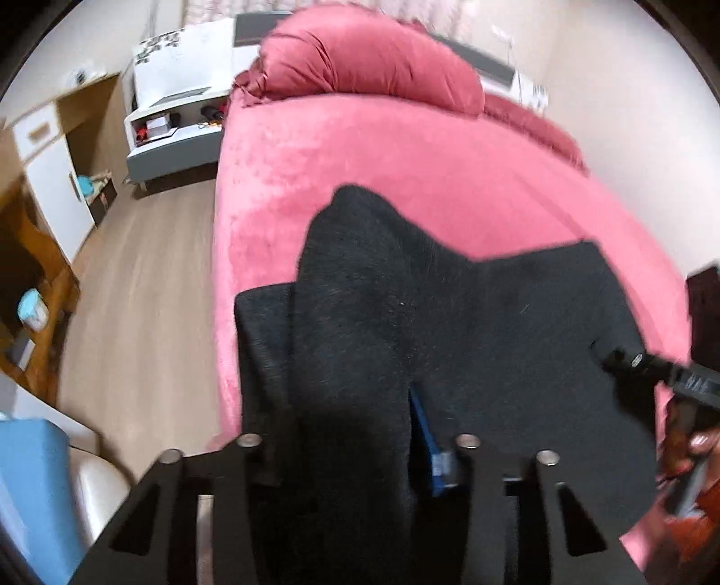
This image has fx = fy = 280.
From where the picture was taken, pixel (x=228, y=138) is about 43 cm away.
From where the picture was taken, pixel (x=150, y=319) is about 68 cm away.
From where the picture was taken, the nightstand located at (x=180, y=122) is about 99 cm away.
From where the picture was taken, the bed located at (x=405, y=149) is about 43 cm away.
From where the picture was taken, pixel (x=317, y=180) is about 33 cm away.
